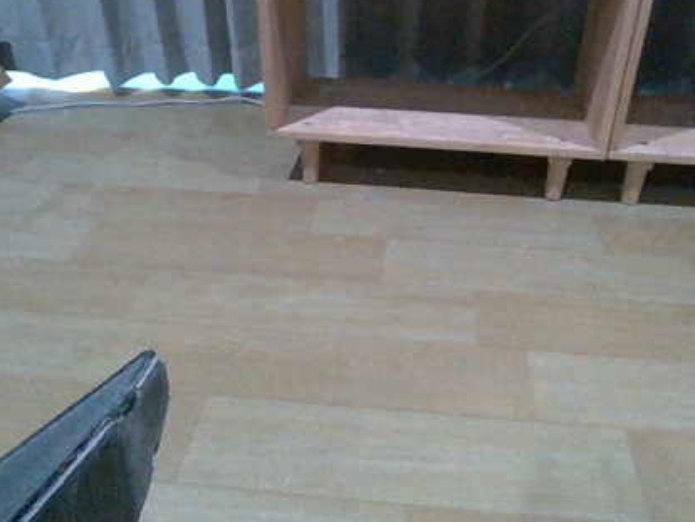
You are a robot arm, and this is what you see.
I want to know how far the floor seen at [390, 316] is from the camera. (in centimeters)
Maybe 96.4 cm.

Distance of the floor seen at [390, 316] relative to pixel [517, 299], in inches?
About 7.6 in, straight-line.

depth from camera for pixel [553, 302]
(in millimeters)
Looks like 979 mm.

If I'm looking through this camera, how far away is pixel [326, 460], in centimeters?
Maybe 75.6 cm.

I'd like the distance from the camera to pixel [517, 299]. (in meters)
Roughly 0.985 m.

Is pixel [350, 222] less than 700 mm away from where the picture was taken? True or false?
False.

